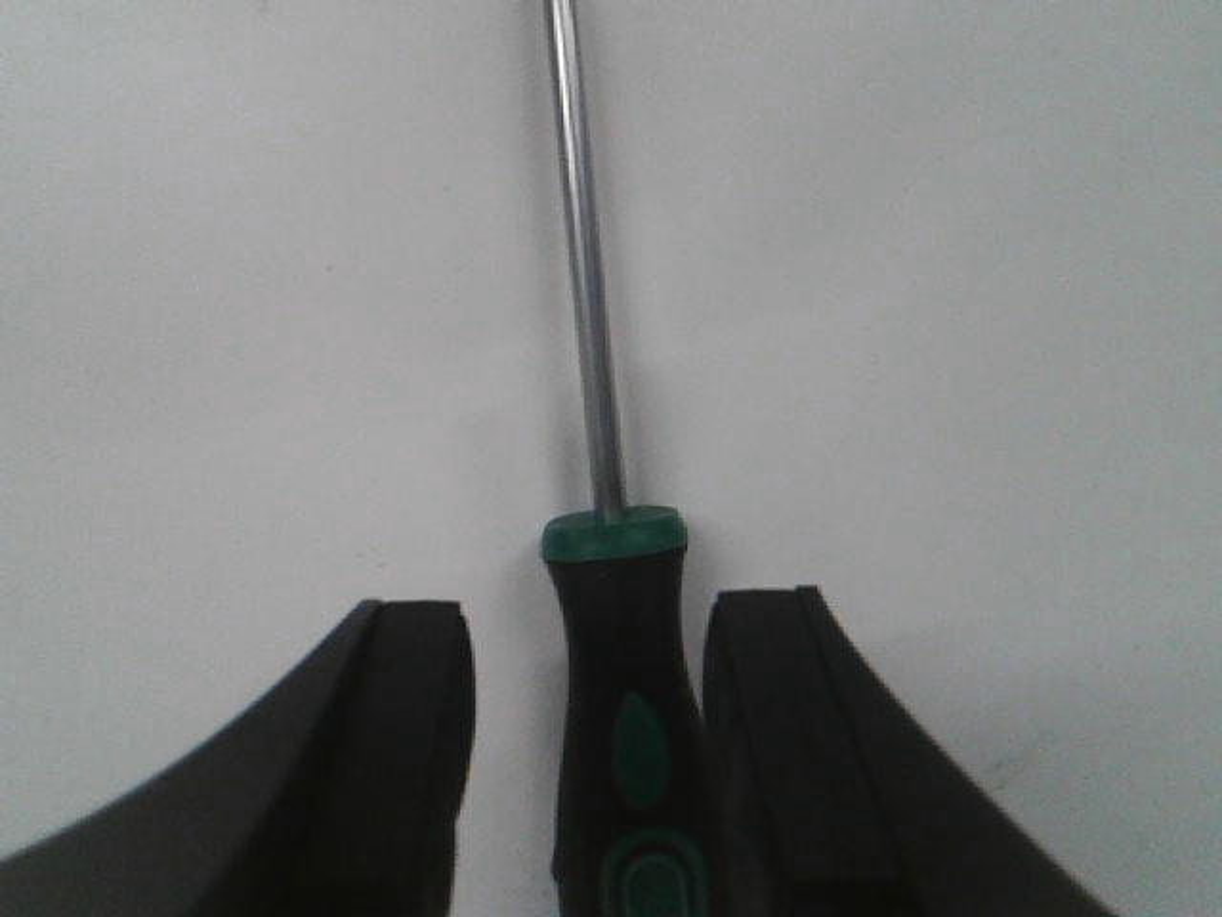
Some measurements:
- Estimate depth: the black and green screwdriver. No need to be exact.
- 147 mm.
